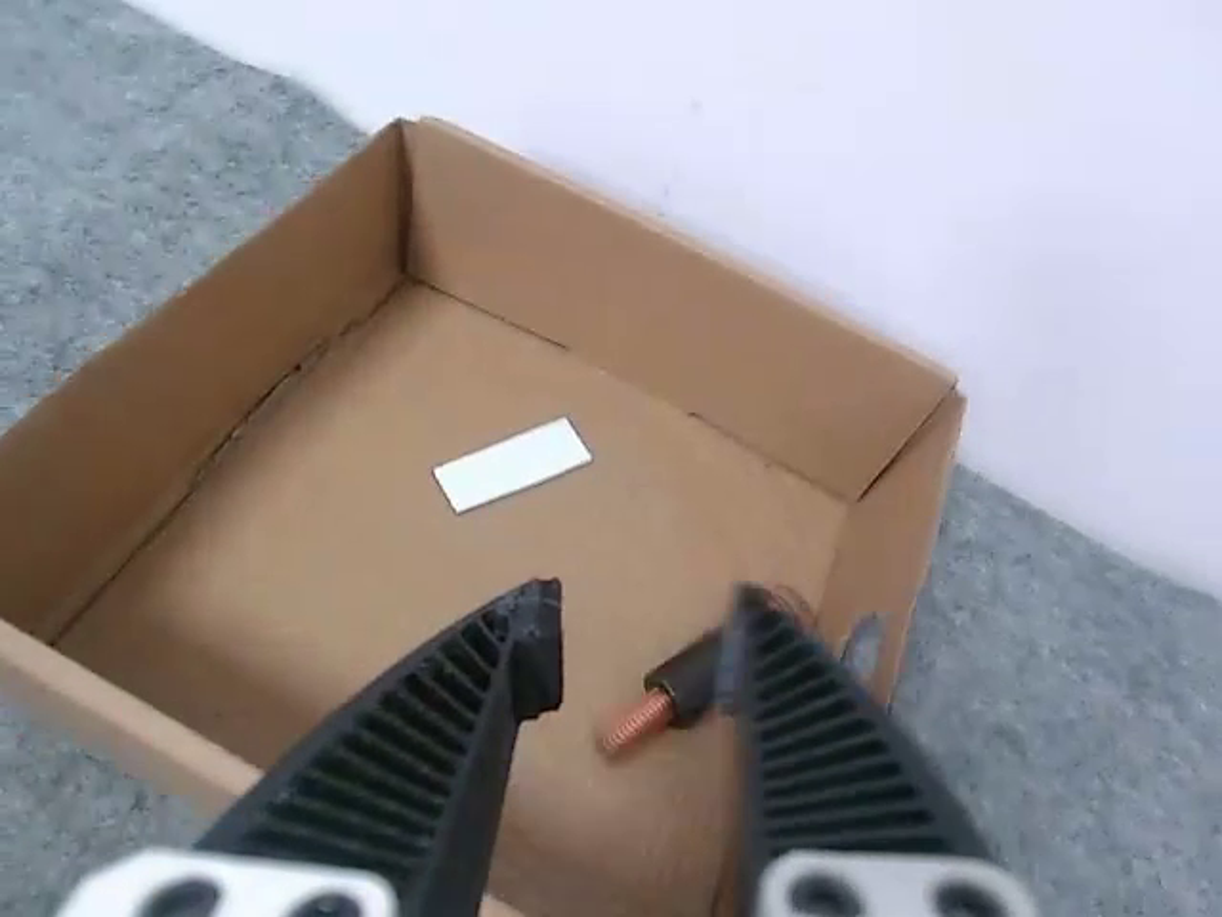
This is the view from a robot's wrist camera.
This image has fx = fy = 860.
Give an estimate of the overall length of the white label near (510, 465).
around 2.0 in
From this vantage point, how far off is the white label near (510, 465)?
around 10.9 in
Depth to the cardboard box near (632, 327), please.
around 11.3 in
